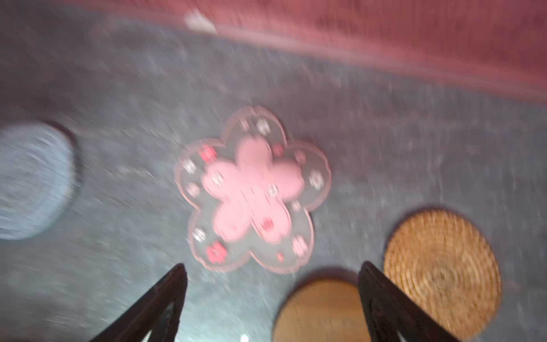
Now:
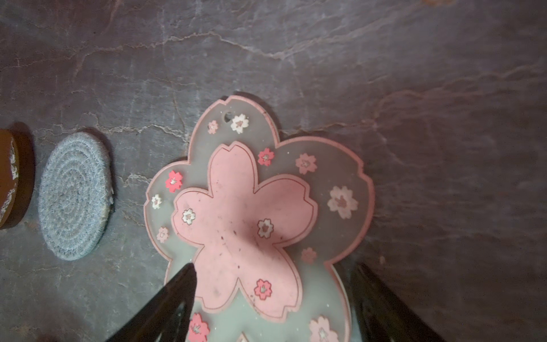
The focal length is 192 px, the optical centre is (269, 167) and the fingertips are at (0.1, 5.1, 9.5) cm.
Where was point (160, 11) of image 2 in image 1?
[149, 50]
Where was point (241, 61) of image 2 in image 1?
[219, 98]
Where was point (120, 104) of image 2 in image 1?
[104, 111]
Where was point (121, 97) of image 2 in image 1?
[106, 106]
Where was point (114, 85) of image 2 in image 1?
[97, 96]
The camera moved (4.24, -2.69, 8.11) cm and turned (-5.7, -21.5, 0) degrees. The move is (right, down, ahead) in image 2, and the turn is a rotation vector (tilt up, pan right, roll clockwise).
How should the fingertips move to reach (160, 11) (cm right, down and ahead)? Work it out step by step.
Match in image 1: (149, 50)
Lens distortion: small
Corrected for the turn = (149, 50) rotated by (5.7, 21.5, 0) degrees = (229, 42)
Disparity in x = 229 - 160 = 69 px
Pixels from centre = 229 - 269 = -40 px
Depth = (focal length * move right - pixels from centre * move ahead) / disparity = (192 * 4.24 - (-40) * 8.11) / 69 = (814.08 - (-324.4)) / 69 = 1138.48 / 69 = 16.5 cm
Right of the camera ≈ -9.4 cm
Down from the camera ≈ -12.5 cm
Offset = (right, down, depth) - fingertips = (-9.4, -12.5, 16.5) - (0.1, 5.1, 9.5) = (-9.5, -17.6, 7.0) cm
If I closed now, would that point be between the fingertips? no
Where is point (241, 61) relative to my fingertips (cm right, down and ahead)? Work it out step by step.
Match in image 1: (219, 98)
Lens distortion: small
Corrected for the turn = (219, 98) rotated by (5.7, 21.5, 0) degrees = (292, 78)
Disparity in x = 292 - 241 = 51 px
Pixels from centre = 292 - 269 = 23 px
Depth = (focal length * move right - pixels from centre * move ahead) / disparity = (192 * 4.24 - 23 * 8.11) / 51 = (814.08 - 186.53) / 51 = 627.55 / 51 = 12.3 cm
Right of the camera ≈ -1.8 cm
Down from the camera ≈ -6.3 cm
Offset = (right, down, depth) - fingertips = (-1.8, -6.3, 12.3) - (0.1, 5.1, 9.5) = (-1.9, -11.4, 2.8) cm
If I closed now, would that point be between the fingertips? no
